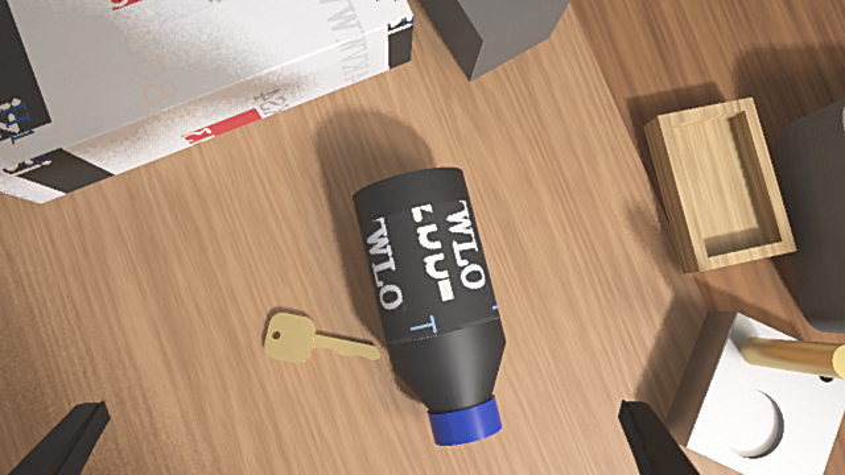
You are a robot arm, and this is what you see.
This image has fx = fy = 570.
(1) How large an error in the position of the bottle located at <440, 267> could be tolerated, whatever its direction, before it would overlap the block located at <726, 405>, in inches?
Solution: 3.2
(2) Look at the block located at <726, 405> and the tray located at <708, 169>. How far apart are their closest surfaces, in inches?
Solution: 0.8
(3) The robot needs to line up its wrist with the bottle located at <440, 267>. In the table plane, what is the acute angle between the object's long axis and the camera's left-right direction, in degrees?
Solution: 76
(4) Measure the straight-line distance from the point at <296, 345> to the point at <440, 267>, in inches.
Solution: 3.4
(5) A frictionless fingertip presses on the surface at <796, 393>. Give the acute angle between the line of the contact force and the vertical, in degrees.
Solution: 0
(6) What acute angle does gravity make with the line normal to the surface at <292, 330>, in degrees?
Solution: 0
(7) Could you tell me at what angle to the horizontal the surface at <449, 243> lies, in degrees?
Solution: 21
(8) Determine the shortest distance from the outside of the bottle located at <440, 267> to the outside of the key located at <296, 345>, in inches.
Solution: 0.5
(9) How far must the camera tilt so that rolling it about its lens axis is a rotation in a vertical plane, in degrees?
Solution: 82
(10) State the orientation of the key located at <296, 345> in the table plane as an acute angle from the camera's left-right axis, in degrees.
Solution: 11
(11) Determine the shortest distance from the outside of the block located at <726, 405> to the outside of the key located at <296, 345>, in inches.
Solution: 5.5
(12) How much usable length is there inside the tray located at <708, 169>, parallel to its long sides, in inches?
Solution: 2.6
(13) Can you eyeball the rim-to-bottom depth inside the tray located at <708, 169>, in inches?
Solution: 0.4
